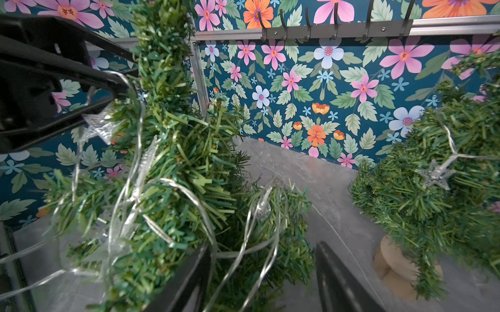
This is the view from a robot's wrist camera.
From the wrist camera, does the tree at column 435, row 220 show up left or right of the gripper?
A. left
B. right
B. right
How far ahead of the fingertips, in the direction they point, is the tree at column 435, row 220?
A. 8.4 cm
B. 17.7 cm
A. 8.4 cm
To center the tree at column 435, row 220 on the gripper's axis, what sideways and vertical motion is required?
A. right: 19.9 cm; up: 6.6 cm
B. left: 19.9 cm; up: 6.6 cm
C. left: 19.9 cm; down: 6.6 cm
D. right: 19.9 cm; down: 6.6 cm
D. right: 19.9 cm; down: 6.6 cm
